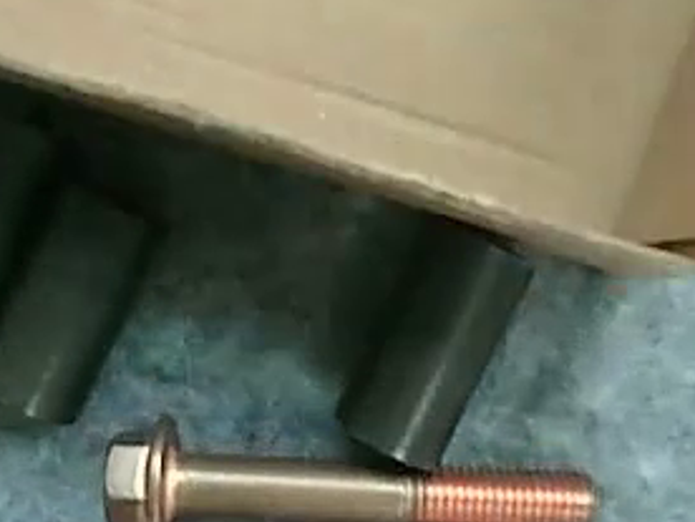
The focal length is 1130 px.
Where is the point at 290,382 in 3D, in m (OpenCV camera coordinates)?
(-0.009, 0.019, 0.180)

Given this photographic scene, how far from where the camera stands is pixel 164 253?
0.18 m

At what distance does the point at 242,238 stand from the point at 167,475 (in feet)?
0.13

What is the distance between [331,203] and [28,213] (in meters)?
0.05

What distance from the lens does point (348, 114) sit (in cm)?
17.7

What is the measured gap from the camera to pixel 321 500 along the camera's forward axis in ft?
0.56

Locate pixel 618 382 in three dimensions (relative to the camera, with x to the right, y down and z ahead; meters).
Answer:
(0.042, 0.019, 0.177)

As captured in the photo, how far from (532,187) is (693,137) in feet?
0.10

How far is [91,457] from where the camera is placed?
181 millimetres

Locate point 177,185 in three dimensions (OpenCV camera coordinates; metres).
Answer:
(-0.027, -0.012, 0.181)

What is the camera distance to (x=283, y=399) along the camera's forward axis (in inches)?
7.07

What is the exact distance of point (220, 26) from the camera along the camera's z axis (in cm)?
17.8

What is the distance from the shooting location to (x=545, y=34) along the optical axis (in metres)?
0.17

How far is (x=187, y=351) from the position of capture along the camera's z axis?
181 millimetres

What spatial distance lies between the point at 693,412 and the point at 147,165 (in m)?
0.09

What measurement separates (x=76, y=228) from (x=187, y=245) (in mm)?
19

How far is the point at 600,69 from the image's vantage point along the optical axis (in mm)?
175
